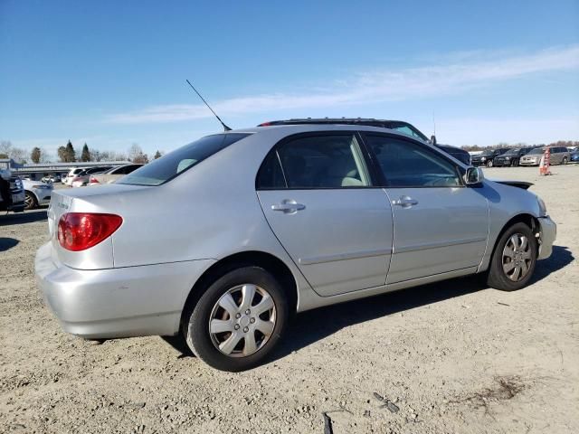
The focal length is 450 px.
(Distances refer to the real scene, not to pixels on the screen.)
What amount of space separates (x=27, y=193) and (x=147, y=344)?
47.1 feet

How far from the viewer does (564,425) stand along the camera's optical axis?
2.29 m

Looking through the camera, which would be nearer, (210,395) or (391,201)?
(210,395)

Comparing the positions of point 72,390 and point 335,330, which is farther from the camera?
point 335,330

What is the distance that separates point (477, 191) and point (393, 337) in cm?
164

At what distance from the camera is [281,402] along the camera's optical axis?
8.33 ft

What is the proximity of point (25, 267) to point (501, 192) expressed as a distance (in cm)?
569

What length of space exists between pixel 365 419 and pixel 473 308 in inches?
79.0

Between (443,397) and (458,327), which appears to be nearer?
(443,397)

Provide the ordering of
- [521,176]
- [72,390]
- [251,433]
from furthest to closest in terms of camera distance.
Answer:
1. [521,176]
2. [72,390]
3. [251,433]

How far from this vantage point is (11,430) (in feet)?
7.55

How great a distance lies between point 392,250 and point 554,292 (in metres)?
2.00

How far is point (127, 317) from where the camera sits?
258cm

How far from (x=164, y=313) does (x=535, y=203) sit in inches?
150

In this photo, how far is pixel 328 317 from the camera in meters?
3.84

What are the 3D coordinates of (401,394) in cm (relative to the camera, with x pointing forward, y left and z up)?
(260, -65, -103)

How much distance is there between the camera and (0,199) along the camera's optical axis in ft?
34.6

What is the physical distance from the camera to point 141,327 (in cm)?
264

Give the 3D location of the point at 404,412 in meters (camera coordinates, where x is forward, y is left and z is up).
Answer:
(2.43, -0.62, -1.06)

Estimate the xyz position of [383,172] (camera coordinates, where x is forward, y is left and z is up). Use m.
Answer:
(3.59, -0.75, 0.36)

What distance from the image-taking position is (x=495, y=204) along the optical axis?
4.15 m

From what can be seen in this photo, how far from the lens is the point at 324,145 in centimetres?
344

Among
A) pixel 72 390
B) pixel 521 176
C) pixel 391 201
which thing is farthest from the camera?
pixel 521 176
